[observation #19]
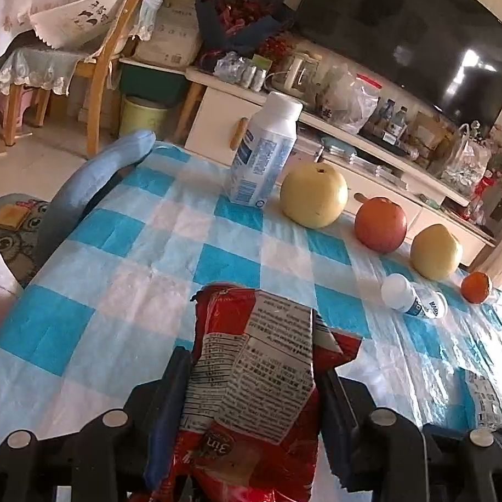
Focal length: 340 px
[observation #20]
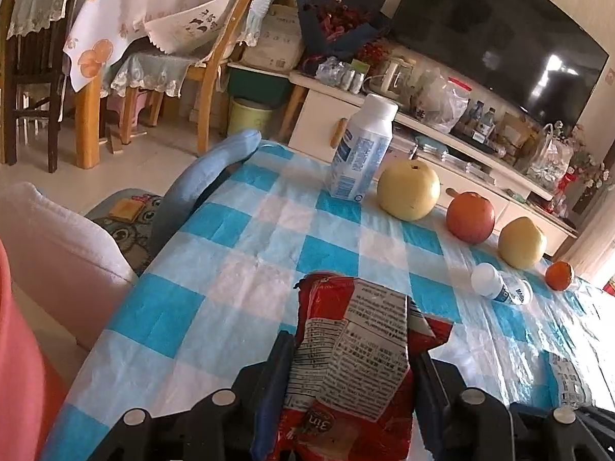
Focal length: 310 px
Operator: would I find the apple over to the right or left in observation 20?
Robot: right
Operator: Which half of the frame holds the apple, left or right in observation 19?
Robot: right
